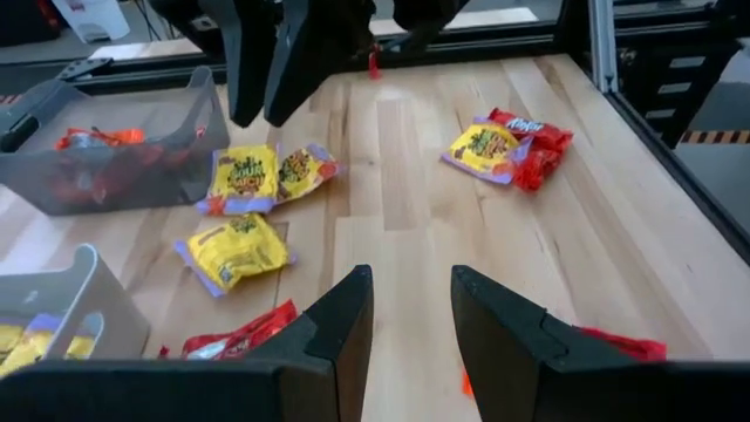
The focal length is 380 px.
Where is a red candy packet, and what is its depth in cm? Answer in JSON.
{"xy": [209, 346], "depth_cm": 25.5}
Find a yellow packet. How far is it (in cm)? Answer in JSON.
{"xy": [238, 251], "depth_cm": 30.9}
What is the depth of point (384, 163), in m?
0.40
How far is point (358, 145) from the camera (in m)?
0.42
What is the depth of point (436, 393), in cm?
24.1
